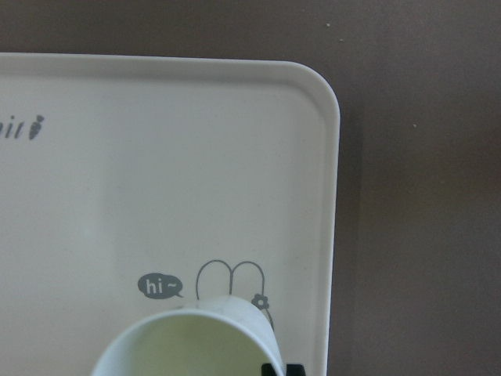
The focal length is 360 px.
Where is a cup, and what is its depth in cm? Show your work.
Pixel: (193, 345)
Edge pixels: (119, 336), (274, 336)
Apparent span = 274 - 119 = 155 px
Real span ≈ 8.6 cm
Distance = focal length × real span / apparent span = 360 × 8.6 / 155 = 20.0 cm
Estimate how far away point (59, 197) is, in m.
0.23
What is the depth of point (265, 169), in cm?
22.4
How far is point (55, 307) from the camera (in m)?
0.23
